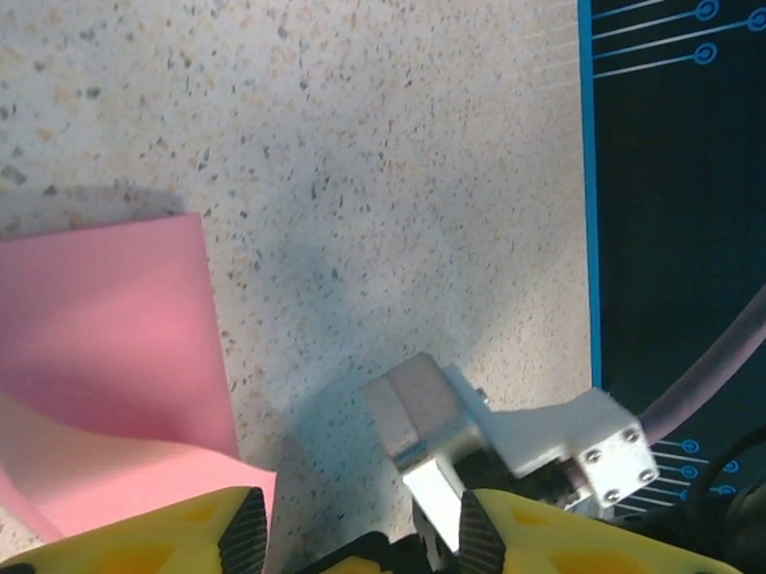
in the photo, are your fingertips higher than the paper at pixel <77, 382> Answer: No.
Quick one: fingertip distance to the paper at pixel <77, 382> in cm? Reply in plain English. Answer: 7.7 centimeters, roughly.
